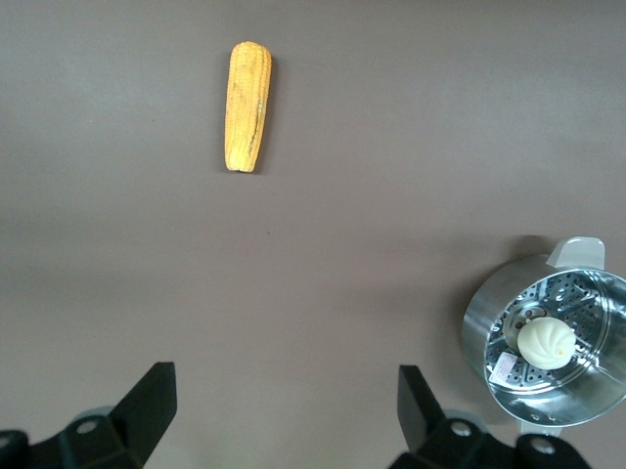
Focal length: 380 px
[request] do i go right to grab the yellow cob at 250,59?
[reply] nope
[request] how much further forward from the jaw tips to the yellow cob at 250,59
Reply in plain English.
[reply] The along-axis distance from the fingertips to the yellow cob at 250,59 works out to 311 millimeters.
